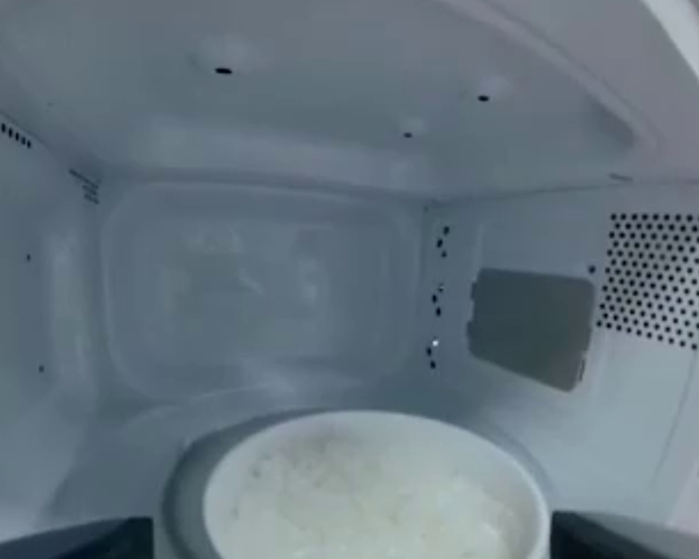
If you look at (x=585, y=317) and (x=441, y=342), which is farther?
(x=441, y=342)

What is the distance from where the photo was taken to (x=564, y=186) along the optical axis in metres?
0.195

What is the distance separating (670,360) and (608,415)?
0.048 metres

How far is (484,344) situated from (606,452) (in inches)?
4.75

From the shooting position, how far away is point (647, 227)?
0.483ft

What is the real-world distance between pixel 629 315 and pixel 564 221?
72 mm

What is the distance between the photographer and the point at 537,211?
0.220 meters

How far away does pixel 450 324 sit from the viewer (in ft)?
0.972

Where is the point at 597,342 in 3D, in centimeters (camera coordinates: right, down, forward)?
(14.1, 3.1, 17.0)

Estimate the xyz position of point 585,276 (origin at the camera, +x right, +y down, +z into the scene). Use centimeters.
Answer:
(13.8, -0.7, 18.2)

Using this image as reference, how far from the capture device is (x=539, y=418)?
7.86 inches

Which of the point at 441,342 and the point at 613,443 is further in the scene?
the point at 441,342

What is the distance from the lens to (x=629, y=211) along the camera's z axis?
0.514 ft

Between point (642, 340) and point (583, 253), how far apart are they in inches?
2.44

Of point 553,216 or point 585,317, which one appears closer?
point 585,317

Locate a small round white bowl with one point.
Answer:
(372, 532)

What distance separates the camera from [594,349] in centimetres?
17.0

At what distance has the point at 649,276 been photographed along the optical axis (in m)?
0.146
